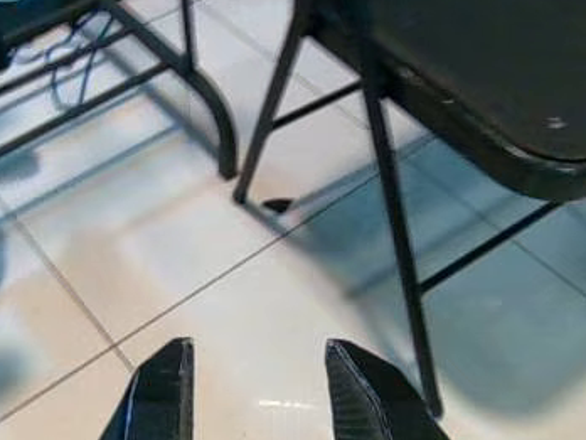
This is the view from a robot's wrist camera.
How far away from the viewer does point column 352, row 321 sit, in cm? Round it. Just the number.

92

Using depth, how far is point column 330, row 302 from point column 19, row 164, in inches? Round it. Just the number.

21

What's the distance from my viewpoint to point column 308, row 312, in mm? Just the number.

925

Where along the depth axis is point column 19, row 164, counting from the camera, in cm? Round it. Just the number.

107

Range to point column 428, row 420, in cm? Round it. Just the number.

9

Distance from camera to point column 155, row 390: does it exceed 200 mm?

No

